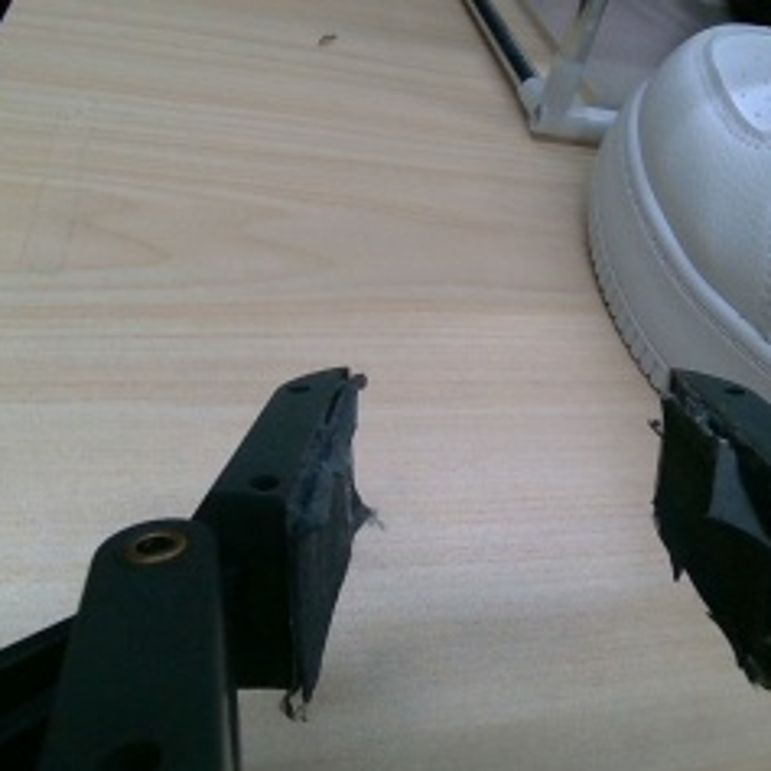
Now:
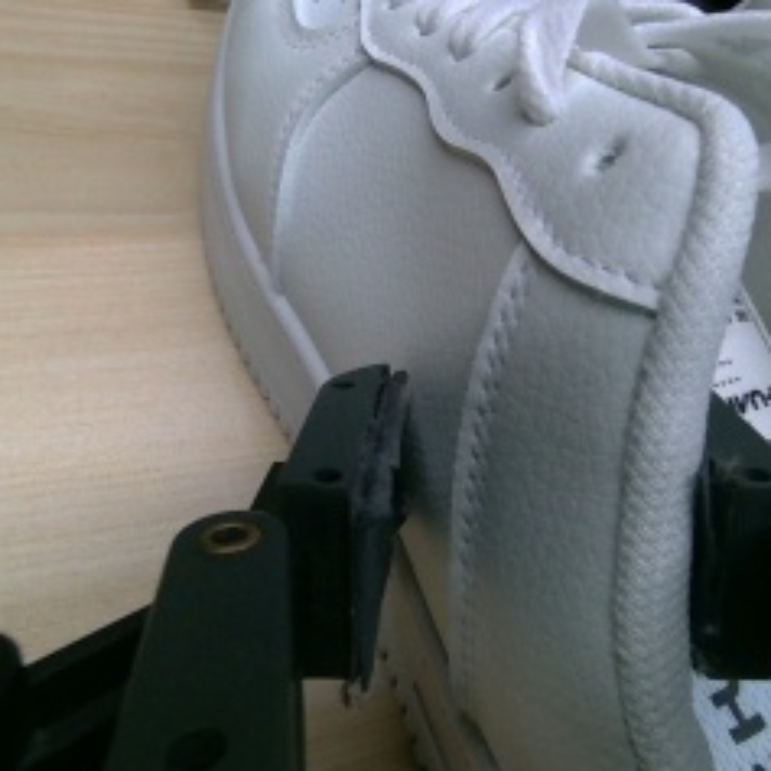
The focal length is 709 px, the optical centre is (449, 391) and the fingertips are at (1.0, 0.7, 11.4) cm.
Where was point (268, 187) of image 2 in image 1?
[764, 254]
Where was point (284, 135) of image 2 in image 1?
out of view
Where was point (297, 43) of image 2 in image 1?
[760, 144]
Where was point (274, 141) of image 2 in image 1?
[766, 217]
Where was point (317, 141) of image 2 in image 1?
out of view
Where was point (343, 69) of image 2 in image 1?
out of view
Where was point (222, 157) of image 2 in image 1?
[670, 240]
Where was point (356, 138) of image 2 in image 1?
out of view
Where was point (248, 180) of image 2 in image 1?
[735, 251]
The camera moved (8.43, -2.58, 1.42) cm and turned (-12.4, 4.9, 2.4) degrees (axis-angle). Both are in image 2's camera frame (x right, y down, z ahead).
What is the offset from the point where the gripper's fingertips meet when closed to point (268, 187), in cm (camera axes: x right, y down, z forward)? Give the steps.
Same point in image 1: (764, 254)
Lens distortion: small
Corrected for the turn = (764, 254) rotated by (12.4, -4.9, -2.4) degrees = (703, 80)
Shift in x = 703 − 268 = 435 px
Pixels from centre = 703 − 449 = 254 px
Depth = (focal length × move right − pixels from centre × move ahead) ÷ shift = (709 × 8.43 − 254 × 1.42) ÷ 435 = (5976.87 − 360.68) ÷ 435 = 5616.19 ÷ 435 = 12.9 cm
Right of the camera = (x − centre x) × depth ÷ focal length = (268 − 449) × 12.9 ÷ 709 = -3.3 cm
Down from the camera = (y − centre y) × depth ÷ focal length = (187 − 391) × 12.9 ÷ 709 = -3.7 cm
From the fingertips = (right, down, depth) − fingertips = (-3.3, -3.7, 12.9) − (1.0, 0.7, 11.4) = (-4.3, -4.4, 1.5) cm
Between the fingers? no
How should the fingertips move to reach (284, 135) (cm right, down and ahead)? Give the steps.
Same point in image 1: out of view, so can't triangulate
Estimated depth ≈ 12.6 cm
Right of the camera = (x − centre x) × depth ÷ focal length = (284 − 449) × 12.6 ÷ 709 = -2.9 cm
Down from the camera = (y − centre y) × depth ÷ focal length = (135 − 391) × 12.6 ÷ 709 = -4.5 cm
From the fingertips = (right, down, depth) − fingertips = (-2.9, -4.5, 12.6) − (1.0, 0.7, 11.4) = (-3.9, -5.2, 1.2) cm
Between the fingers? no
